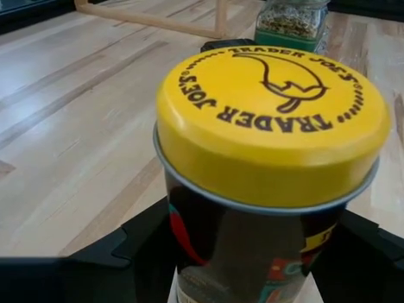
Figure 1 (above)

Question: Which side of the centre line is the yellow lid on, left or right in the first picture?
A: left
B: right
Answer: B: right

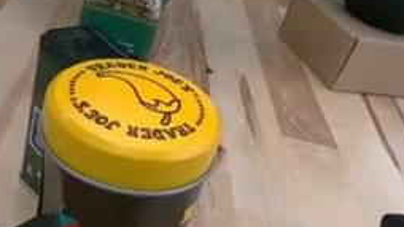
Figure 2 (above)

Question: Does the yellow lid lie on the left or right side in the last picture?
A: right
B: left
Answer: B: left

